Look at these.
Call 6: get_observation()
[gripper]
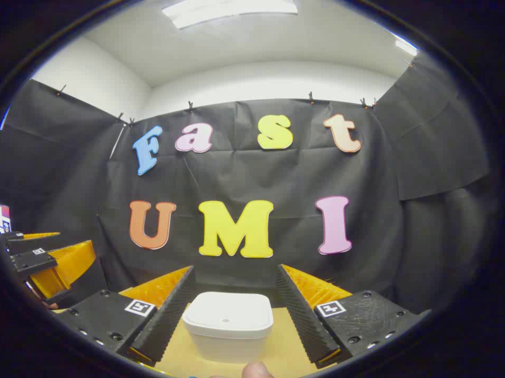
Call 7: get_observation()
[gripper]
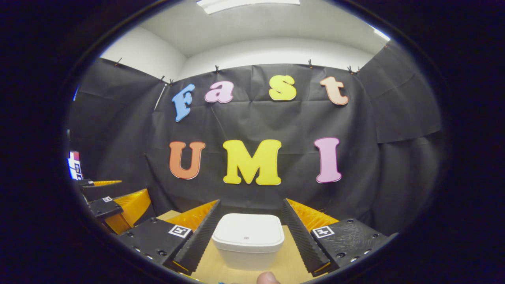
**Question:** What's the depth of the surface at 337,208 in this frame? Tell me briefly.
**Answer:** It's 61.5 centimetres away.

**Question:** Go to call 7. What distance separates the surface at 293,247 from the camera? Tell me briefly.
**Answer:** Estimated at 45.8 centimetres.

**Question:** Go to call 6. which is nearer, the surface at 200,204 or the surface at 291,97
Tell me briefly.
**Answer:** Closer: the surface at 200,204

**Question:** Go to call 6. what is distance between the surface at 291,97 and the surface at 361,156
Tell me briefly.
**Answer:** approx 61.0 centimetres

